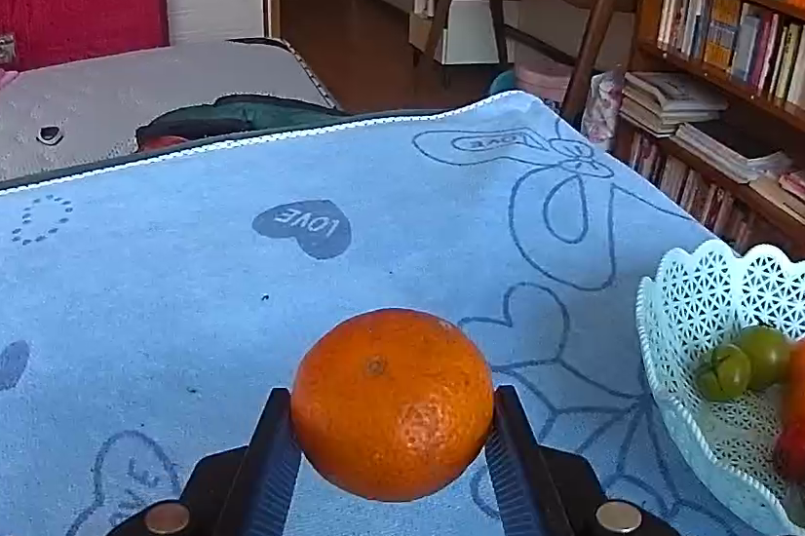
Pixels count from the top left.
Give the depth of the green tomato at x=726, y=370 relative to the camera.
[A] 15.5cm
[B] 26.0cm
B
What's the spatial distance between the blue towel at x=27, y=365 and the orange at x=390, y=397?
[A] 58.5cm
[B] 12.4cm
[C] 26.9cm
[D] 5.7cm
C
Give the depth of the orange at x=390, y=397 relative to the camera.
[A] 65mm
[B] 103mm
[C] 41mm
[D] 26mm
B
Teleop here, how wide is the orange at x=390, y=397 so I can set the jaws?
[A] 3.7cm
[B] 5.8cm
A
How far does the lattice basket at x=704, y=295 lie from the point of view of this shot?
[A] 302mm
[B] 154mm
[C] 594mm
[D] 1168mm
A
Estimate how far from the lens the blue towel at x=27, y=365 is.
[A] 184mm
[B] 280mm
B
